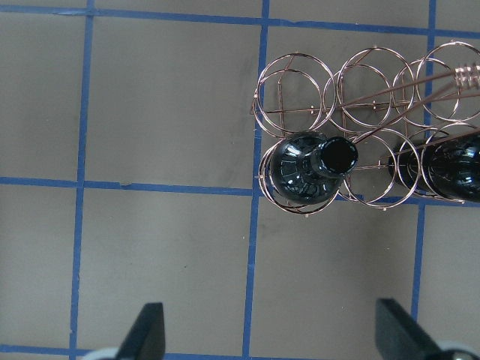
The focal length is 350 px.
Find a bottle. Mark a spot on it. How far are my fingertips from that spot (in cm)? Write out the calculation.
Where the fingertips would meet: pixel (268, 308), depth ≈ 16.0 cm
Bottle: pixel (313, 181), depth ≈ 31.0 cm
Forward = object depth − fingertip depth = 31.0 − 16.0 = 15.0 cm
Right of the fingertips ≈ 5.1 cm
Down from the fingertips ≈ -5.6 cm
Straight-line distance = √(forward² + right² + down²) = √(15.0² + 5.1² + (-5.6)²) = 16.8 cm
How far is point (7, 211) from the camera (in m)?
0.480
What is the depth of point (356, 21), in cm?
48.1
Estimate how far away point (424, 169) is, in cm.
37.5
